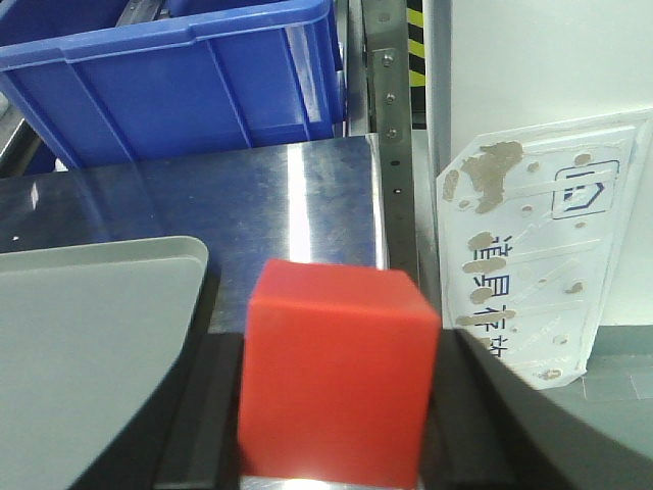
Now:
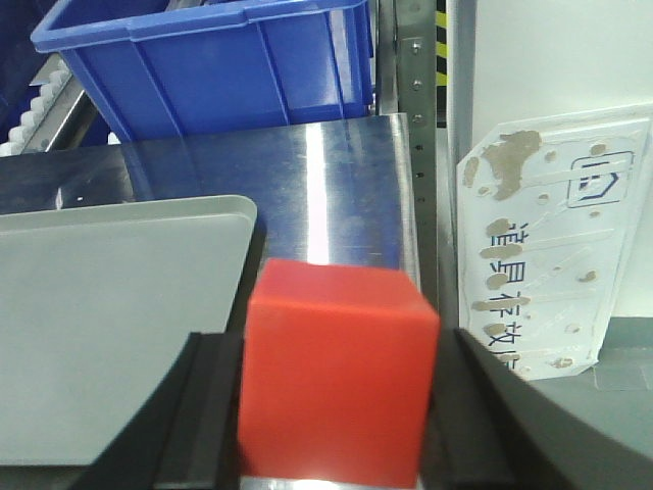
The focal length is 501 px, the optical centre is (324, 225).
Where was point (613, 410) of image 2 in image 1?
[603, 422]
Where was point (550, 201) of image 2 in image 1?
[534, 213]
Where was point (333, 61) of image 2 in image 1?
[295, 79]
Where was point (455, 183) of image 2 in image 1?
[435, 196]
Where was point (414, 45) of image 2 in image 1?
[385, 56]
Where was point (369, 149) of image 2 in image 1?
[337, 176]
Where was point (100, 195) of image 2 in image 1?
[41, 233]
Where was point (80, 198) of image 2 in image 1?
[16, 238]
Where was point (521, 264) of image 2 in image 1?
[506, 278]
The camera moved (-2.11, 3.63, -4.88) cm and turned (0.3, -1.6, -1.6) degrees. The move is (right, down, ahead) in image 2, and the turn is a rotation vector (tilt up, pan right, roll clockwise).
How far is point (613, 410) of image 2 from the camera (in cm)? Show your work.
Same point in image 1: (603, 422)
Lens distortion: small
With the camera's turn undone = (603, 422) rotated by (-0.3, 1.6, 1.6) degrees = (616, 436)
Shift in y = 436 - 410 = 26 px
Pixels from centre = 436 - 225 = 211 px
Depth = (focal length × move down - pixels from centre × move ahead) / shift = (501 × 3.63 - 211 × (-4.88)) / 26 = (1818.63 - (-1029.68)) / 26 = 2848.31 / 26 = 109.6 cm
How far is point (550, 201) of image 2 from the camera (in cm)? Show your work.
Same point in image 1: (534, 213)
Lens distortion: small
With the camera's turn undone = (534, 213) rotated by (-0.3, 1.6, 1.6) degrees = (551, 222)
Shift in y = 222 - 201 = 21 px
Pixels from centre = 222 - 225 = -3 px
Depth = (focal length × move down - pixels from centre × move ahead) / shift = (501 × 3.63 - (-3) × (-4.88)) / 21 = (1818.63 - 14.64) / 21 = 1803.99 / 21 = 85.9 cm
